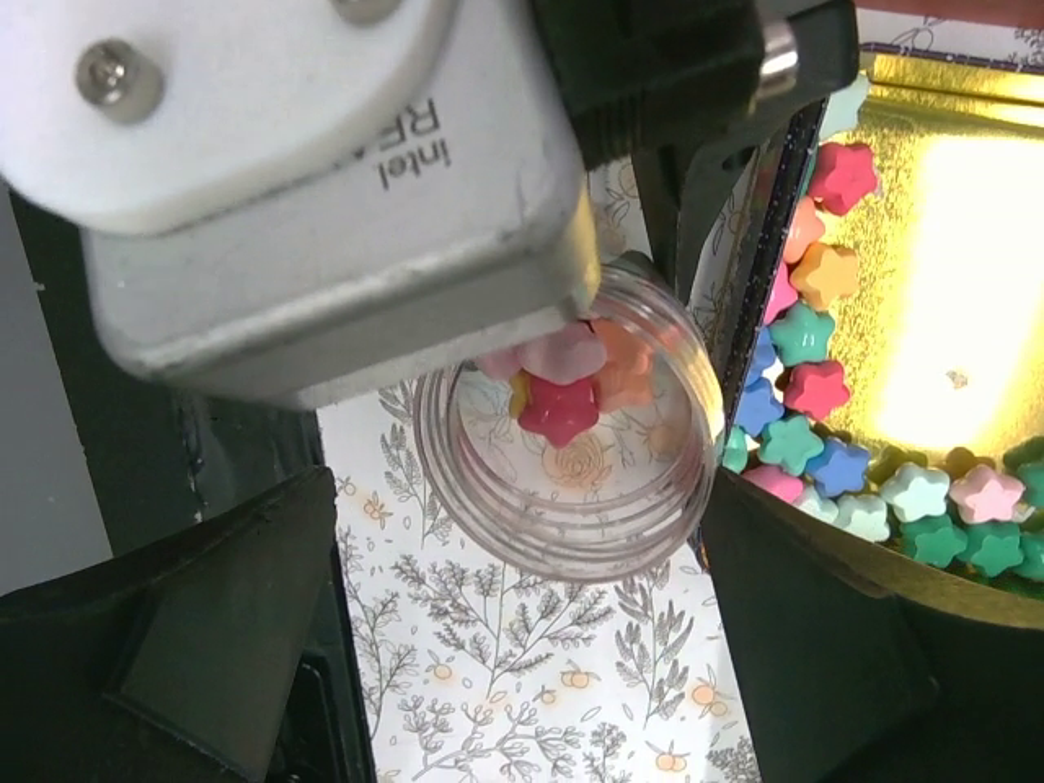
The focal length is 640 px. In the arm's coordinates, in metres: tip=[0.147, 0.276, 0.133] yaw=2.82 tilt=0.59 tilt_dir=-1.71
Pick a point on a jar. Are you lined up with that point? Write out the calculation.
Jar: pixel (596, 509)
Where the gripper would land: (535, 423)
Gap right in the picture ≈ 0.019 m
Gap up in the picture ≈ -0.012 m
Picture right, in the arm's axes = (cos(yaw), sin(yaw)) = (cos(2.82), sin(2.82)) = (-0.949, 0.316)
Picture up, in the arm's axes = (-sin(yaw), cos(yaw)) = (-0.316, -0.949)
Move = gap right × picture right + gap up × picture up = 0.019 × (-0.949, 0.316) + (-0.012) × (-0.316, -0.949) = (-0.014, 0.017) m
Goal = tip + move = (0.147, 0.276) + (-0.014, 0.017) = (0.133, 0.293) m
Length of the move = √((-0.014)² + 0.017²) = 0.022 m
Lined up (within 0.02 m)? 0.022 ≥ 0.02, so no
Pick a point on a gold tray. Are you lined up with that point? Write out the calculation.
Gold tray: pixel (937, 343)
Where the gripper would land: (535, 423)
Gap right in the picture ≈ 0.145 m
Gap up in the picture ≈ 0.011 m
Picture right, in the arm's axes = (cos(yaw), sin(yaw)) = (cos(2.82), sin(2.82)) = (-0.949, 0.316)
Picture up, in the arm's axes = (-sin(yaw), cos(yaw)) = (-0.316, -0.949)
Move = gap right × picture right + gap up × picture up = 0.145 × (-0.949, 0.316) + 0.011 × (-0.316, -0.949) = (-0.141, 0.035) m
Goal = tip + move = (0.147, 0.276) + (-0.141, 0.035) = (0.006, 0.311) m
Length of the move = √((-0.141)² + 0.035²) = 0.145 m
Lined up (within 0.02 m)? 0.145 ≥ 0.02, so no
